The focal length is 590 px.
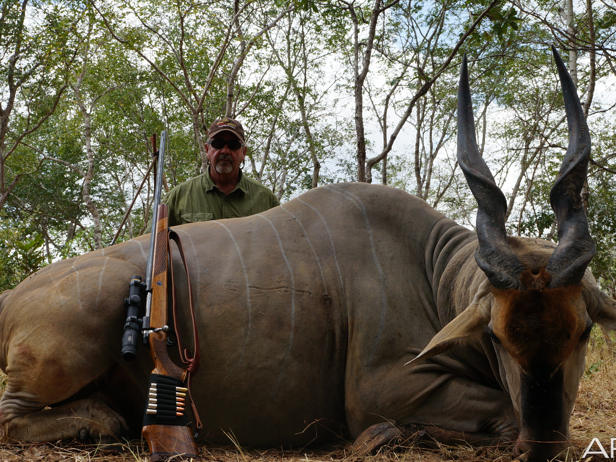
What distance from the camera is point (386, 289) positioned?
3.31 meters

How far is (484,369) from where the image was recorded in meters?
3.08

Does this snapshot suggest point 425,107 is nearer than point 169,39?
No

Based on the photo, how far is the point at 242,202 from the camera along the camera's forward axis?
20.1 ft

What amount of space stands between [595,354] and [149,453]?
237 inches

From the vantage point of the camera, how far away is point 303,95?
18.1 m

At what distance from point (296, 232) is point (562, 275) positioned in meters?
1.66

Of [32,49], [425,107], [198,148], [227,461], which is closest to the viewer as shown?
[227,461]

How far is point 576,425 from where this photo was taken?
11.9 ft

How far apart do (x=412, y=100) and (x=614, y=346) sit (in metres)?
3.98

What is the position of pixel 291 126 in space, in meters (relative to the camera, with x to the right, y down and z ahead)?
(-0.58, -3.79, 21.17)

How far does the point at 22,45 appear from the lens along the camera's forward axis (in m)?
13.5

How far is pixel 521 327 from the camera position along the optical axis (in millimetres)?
2303

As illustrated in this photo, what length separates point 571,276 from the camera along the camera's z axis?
2345 mm

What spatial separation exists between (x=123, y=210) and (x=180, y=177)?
700 centimetres

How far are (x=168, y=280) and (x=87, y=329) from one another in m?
0.48

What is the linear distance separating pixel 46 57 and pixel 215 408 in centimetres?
1307

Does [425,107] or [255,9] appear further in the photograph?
[425,107]

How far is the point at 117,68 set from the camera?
1670cm

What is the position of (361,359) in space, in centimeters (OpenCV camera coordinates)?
(29, 69, 315)

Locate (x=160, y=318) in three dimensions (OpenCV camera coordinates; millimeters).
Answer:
(-747, 444, 2983)

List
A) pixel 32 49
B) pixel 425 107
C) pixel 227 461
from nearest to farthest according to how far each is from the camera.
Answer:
pixel 227 461 → pixel 32 49 → pixel 425 107
